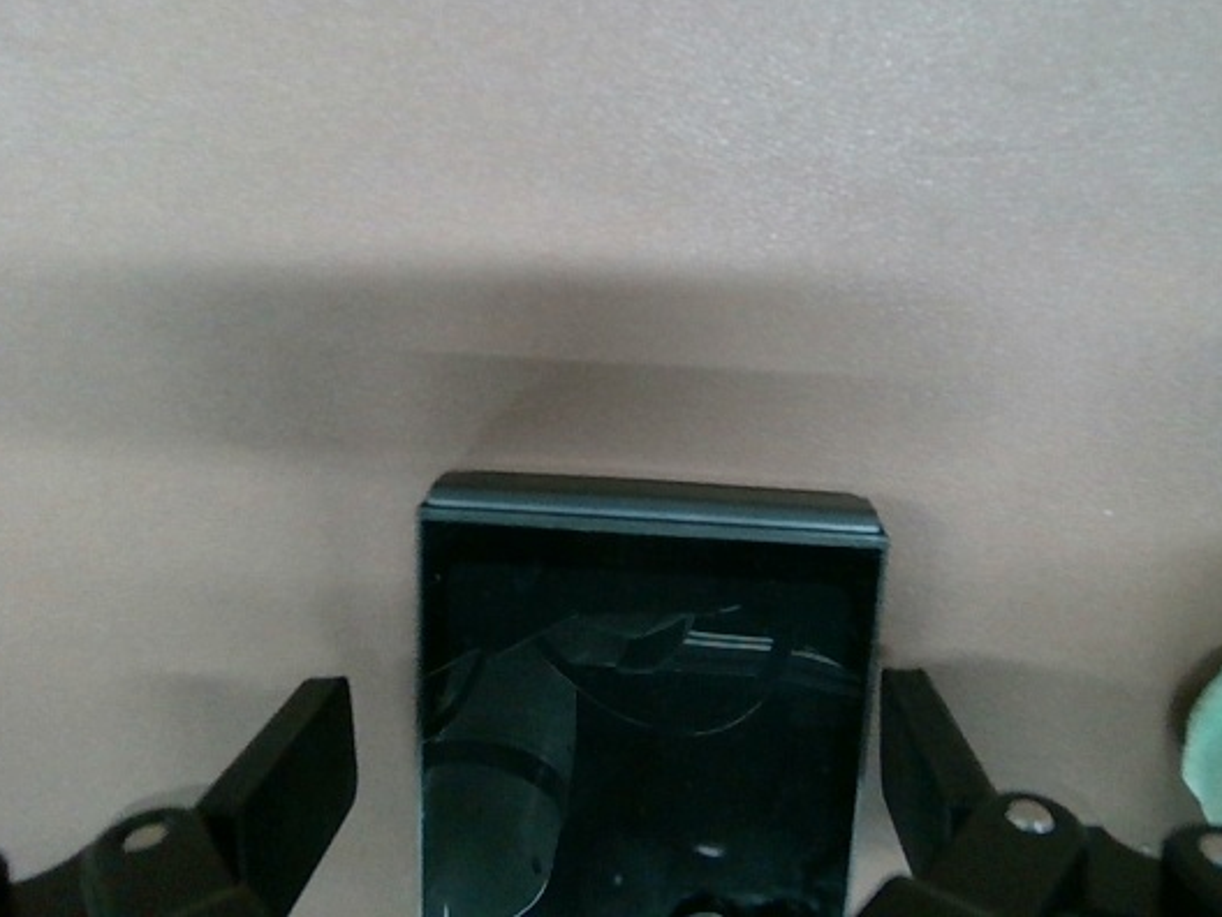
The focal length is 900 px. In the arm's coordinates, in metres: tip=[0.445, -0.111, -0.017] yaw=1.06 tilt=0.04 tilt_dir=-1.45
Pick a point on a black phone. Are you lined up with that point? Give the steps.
Black phone: pixel (651, 663)
Going straight down, the gripper lands at: (617, 691)
Gap right in the image ≈ 0.008 m
Gap up in the image ≈ 0.018 m
Image right, in the arm's axes = (cos(yaw), sin(yaw)) = (cos(1.06), sin(1.06)) = (0.489, 0.872)
Image up, in the arm's axes = (-sin(yaw), cos(yaw)) = (-0.872, 0.489)
Move = gap right * image right + gap up * image up = 0.008 * (0.489, 0.872) + 0.018 * (-0.872, 0.489) = (-0.012, 0.016) m
Goal = tip + move = (0.445, -0.111) + (-0.012, 0.016) = (0.433, -0.095) m
Distance to move = sqrt((-0.012)^2 + 0.016^2) = 0.02000 m
Lined up (within 0.02 m)? 0.02000 >= 0.02, so no
